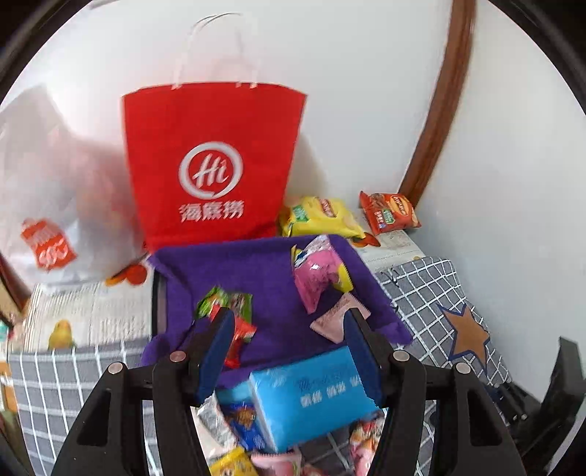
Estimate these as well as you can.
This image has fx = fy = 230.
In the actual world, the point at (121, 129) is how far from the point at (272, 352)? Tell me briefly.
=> Looks like 430 millimetres.
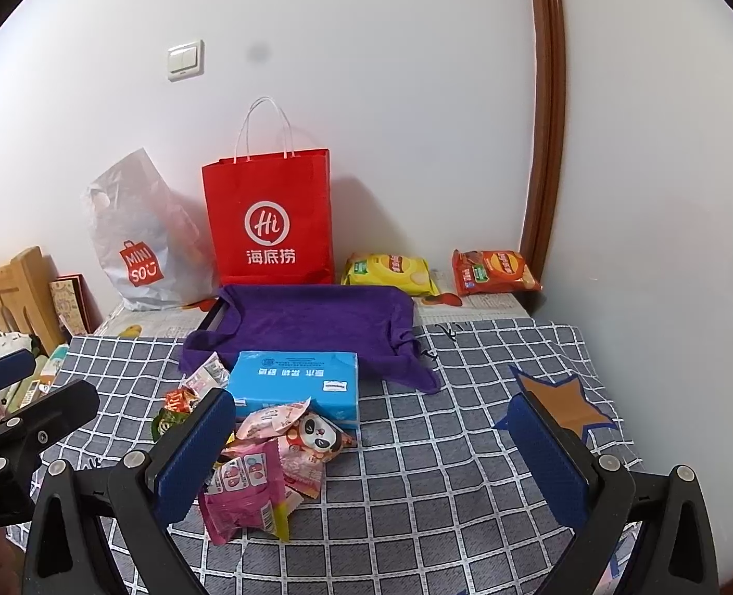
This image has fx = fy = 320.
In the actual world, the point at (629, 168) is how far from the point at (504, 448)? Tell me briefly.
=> Looks like 493 millimetres.
